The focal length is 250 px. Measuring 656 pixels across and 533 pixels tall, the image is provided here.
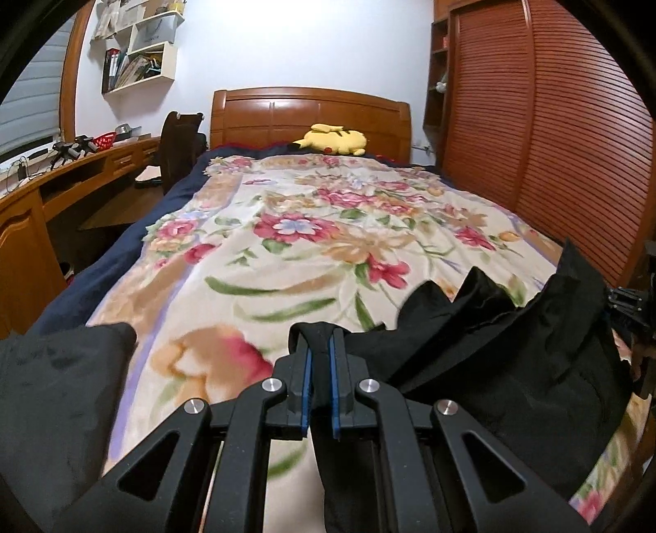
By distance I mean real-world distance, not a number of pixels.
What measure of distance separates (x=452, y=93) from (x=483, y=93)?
27.3 cm

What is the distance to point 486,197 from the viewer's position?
1025mm

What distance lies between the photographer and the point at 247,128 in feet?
4.225

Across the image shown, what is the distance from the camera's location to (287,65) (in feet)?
3.842

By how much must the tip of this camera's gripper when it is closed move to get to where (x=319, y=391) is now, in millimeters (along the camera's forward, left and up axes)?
(-36, 1, -12)

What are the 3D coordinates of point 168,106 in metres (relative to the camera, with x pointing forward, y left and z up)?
(1.142, 1.001, 1.104)

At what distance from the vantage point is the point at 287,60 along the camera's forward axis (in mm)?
1153

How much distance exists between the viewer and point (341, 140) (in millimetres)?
1285

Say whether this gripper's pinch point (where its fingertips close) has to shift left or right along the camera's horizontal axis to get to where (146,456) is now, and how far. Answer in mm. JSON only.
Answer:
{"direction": "left", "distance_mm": 45}

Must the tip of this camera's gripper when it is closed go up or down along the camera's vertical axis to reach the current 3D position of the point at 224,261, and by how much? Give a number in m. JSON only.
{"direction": "up", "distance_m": 0.059}

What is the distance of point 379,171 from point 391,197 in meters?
0.436

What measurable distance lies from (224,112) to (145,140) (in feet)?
1.665

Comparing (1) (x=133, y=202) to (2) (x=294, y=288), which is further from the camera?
(1) (x=133, y=202)

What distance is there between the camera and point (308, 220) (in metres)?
0.582

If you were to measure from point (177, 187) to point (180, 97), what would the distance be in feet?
3.158

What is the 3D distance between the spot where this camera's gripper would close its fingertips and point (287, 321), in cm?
18.3

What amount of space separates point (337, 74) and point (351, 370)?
177.7 centimetres

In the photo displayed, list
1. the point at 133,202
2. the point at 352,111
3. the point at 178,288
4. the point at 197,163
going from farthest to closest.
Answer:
the point at 352,111
the point at 197,163
the point at 133,202
the point at 178,288

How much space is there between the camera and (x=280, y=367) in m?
0.089

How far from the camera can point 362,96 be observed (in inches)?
52.31

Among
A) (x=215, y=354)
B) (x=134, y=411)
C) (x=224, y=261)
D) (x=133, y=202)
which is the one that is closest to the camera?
(x=134, y=411)

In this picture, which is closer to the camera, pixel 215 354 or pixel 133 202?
pixel 215 354

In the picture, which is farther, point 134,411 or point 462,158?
point 462,158

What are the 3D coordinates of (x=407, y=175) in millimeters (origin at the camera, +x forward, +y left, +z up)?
(1216, -452, 533)

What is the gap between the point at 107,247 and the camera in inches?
28.12

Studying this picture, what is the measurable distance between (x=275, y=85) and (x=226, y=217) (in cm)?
123.6

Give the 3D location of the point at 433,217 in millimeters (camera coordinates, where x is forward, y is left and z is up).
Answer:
(696, -336, 177)
